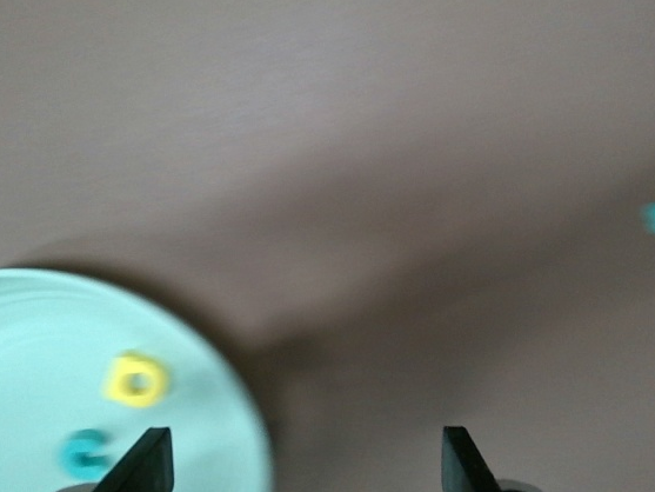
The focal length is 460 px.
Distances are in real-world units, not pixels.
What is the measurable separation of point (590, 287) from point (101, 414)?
0.246 m

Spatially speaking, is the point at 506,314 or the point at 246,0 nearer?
the point at 246,0

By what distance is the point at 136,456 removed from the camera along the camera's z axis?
0.127 meters

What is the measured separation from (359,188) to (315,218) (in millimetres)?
24

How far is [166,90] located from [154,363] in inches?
4.78

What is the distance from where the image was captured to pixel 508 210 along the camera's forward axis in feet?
0.684

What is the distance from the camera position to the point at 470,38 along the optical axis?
0.193m

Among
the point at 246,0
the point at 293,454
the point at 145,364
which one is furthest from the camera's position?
the point at 293,454

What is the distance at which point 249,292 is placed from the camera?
8.38 inches

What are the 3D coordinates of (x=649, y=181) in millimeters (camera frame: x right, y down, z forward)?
(149, -30, 207)

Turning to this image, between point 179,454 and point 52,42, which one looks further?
point 179,454

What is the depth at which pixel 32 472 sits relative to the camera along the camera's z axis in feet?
0.737

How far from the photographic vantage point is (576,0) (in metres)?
0.191

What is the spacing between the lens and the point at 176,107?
0.196 metres

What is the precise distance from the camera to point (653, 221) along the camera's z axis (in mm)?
211

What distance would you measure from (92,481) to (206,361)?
97mm

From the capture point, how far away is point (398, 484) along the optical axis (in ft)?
0.778

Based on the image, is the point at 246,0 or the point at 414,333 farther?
the point at 414,333

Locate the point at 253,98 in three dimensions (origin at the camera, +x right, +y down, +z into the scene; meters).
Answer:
(-0.031, -0.062, 0.196)

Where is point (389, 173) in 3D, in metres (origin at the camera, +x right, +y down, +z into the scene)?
(0.028, -0.032, 0.204)

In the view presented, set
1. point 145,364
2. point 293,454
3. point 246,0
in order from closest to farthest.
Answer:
point 246,0
point 145,364
point 293,454

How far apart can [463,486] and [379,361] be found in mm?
106

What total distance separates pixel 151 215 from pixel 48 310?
0.206ft
